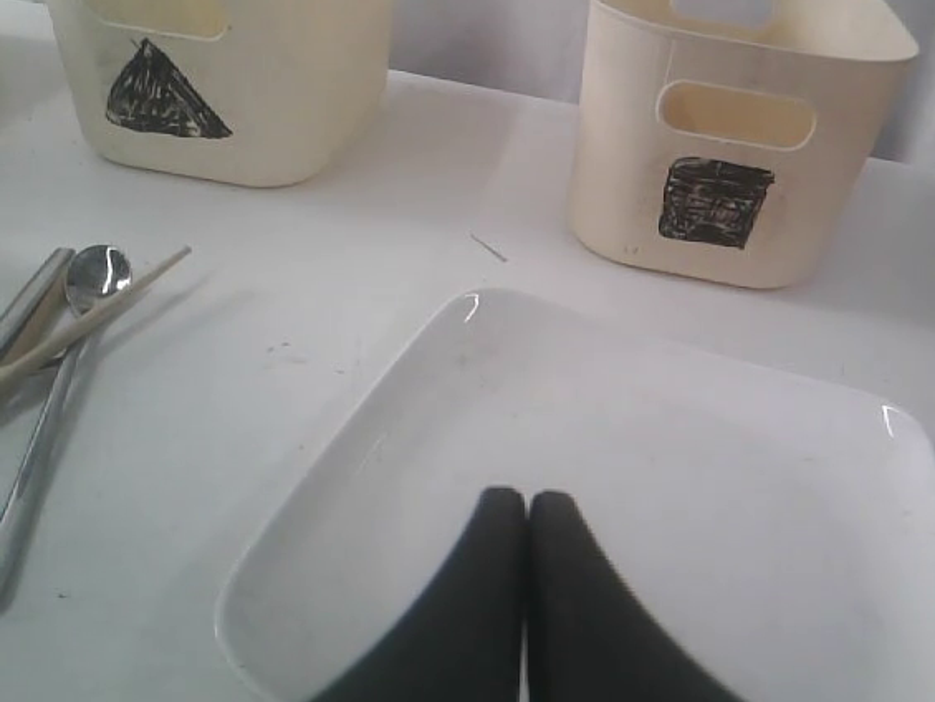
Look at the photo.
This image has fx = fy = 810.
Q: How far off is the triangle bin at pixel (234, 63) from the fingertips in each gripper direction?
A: Left: 16.4 cm, up: 4.8 cm, forward: 39.8 cm.
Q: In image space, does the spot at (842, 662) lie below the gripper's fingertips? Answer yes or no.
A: Yes.
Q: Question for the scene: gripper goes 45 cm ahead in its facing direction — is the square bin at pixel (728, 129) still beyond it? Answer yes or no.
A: No.
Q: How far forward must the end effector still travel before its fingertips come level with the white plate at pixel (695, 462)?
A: Approx. 22.3 cm.
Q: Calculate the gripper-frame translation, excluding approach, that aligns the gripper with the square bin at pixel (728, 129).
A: Right: 11.6 cm, up: 1.5 cm.
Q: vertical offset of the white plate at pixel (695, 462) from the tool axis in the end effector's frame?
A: Down: 11.5 cm.
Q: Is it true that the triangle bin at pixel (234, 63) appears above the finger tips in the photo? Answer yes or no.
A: Yes.
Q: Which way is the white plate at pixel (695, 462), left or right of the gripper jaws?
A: Right.
